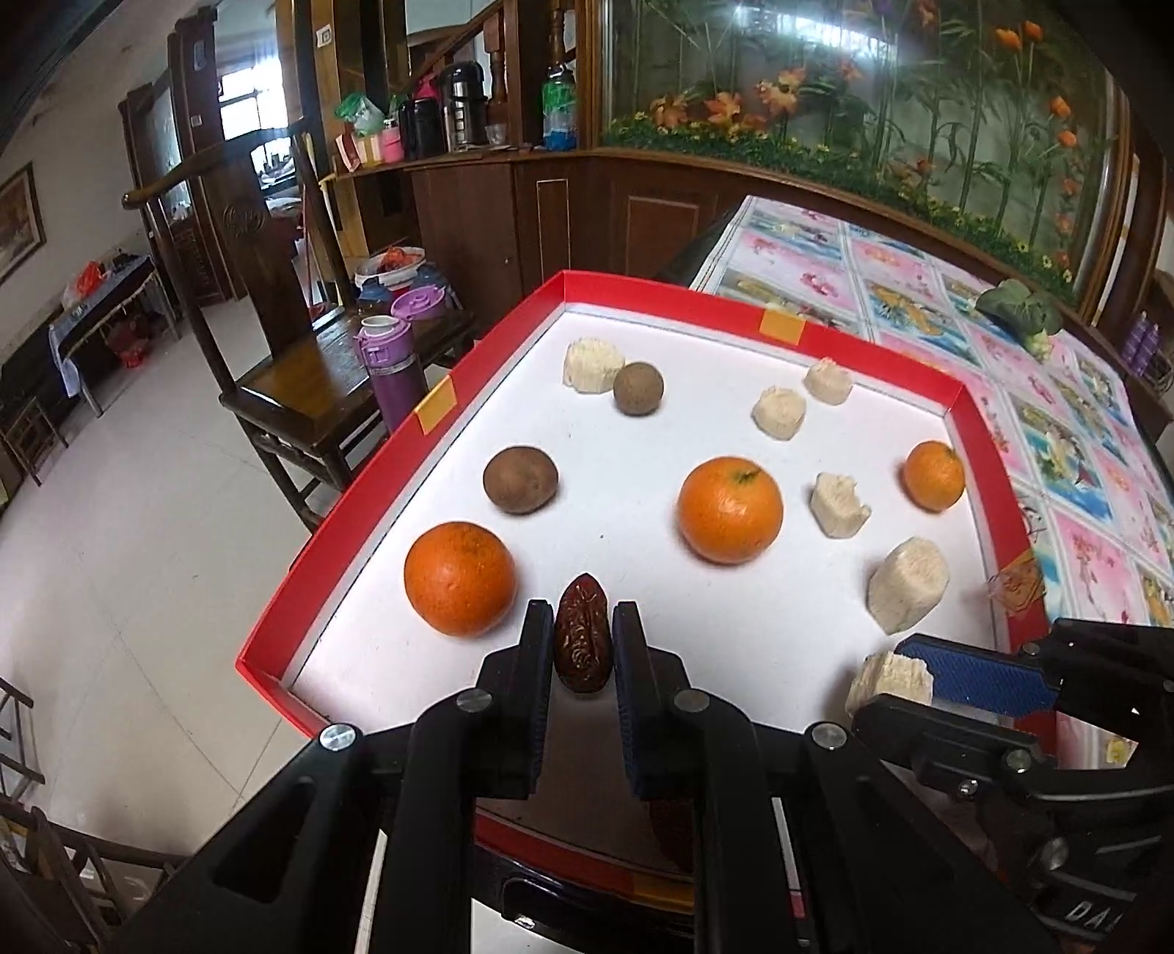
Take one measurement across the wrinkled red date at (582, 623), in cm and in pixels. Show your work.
Real span ≈ 3.4 cm
Edges: (580, 575), (585, 695)
Apparent span = sqrt((585 - 580)^2 + (695 - 575)^2) = 120 px
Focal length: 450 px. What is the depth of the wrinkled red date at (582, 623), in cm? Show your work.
Distance = focal length * real span / apparent span = 450 * 3.4 / 120 = 12.8 cm
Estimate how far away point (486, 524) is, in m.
0.164
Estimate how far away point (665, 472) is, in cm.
18.0
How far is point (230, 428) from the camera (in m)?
1.406
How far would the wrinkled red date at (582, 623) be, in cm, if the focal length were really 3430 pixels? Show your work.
Distance = focal length * real span / apparent span = 3430 * 3.4 / 120 = 97.2 cm
